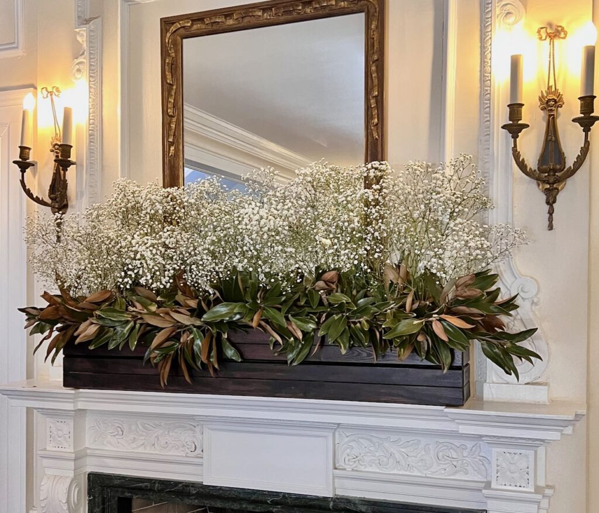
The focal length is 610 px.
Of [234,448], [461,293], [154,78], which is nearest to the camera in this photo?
[461,293]

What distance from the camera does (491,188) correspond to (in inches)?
73.2

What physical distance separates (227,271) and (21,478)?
1.45 m

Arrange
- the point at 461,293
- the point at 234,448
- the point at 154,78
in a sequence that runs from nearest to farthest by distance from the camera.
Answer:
the point at 461,293 → the point at 234,448 → the point at 154,78

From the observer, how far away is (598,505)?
1.80 meters

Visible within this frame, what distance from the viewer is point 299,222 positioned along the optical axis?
1.78 meters

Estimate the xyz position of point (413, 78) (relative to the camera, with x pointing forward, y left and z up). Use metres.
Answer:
(2.00, -0.38, 0.59)

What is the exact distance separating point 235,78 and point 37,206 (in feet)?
3.33

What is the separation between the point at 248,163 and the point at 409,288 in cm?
76

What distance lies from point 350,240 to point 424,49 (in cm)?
72

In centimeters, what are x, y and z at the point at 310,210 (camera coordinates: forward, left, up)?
(179, -3, 14)

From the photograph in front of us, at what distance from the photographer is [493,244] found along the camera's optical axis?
5.86 ft

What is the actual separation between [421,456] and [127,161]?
149 centimetres

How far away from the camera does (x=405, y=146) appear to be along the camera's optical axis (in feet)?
6.57

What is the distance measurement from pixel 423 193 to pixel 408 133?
370mm

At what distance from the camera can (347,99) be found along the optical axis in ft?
6.68

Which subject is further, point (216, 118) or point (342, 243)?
point (216, 118)

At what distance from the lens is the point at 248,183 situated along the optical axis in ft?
6.35

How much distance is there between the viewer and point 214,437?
77.7 inches

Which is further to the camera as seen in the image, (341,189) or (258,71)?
(258,71)

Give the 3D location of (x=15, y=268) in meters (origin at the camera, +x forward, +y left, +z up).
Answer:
(2.59, 1.21, -0.05)

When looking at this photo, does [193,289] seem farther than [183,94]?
No

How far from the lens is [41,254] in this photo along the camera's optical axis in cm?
217
